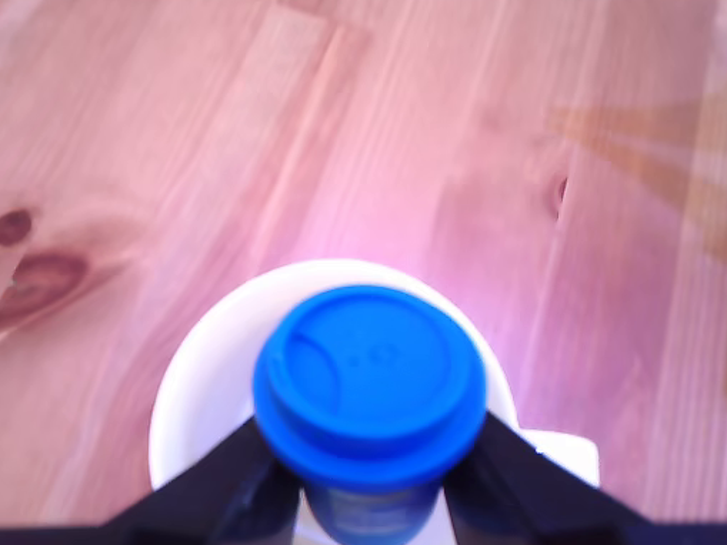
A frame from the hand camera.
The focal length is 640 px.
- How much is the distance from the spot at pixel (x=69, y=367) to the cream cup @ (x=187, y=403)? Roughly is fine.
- Roughly 9 cm.
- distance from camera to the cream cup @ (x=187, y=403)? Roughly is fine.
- About 15 cm.
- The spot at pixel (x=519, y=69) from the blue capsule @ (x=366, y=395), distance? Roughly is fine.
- 22 cm
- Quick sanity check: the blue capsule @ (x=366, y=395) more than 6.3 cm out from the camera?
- yes
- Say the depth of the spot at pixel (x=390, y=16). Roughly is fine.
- Somewhere near 28 cm.
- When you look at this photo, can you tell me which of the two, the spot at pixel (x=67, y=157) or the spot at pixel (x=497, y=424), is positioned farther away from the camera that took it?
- The spot at pixel (x=67, y=157), it's more distant.
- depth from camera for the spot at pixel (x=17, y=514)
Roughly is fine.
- Close to 21 cm.
